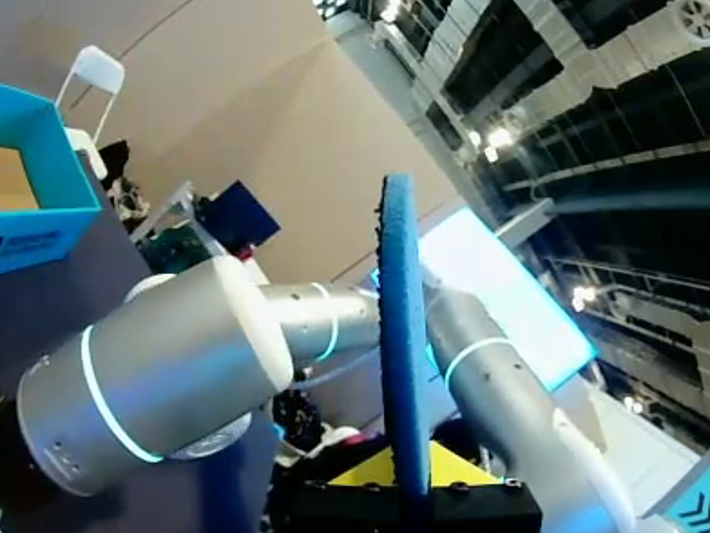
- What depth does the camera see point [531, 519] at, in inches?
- About 3 in from the camera.
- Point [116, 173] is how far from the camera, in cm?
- The depth is 183 cm.
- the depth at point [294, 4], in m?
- Roughly 2.04 m from the viewpoint.
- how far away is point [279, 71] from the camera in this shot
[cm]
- The camera is 234 cm from point [279, 71].
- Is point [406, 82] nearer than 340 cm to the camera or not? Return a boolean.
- False
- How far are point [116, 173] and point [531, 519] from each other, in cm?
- They're about 233 cm apart.
